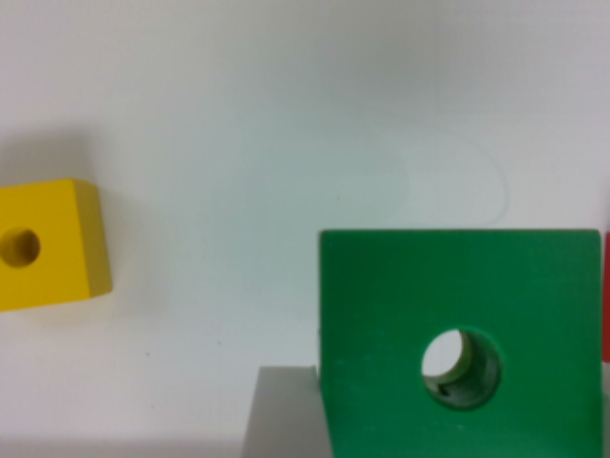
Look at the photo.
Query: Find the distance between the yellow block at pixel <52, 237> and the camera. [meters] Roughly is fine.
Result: 0.23
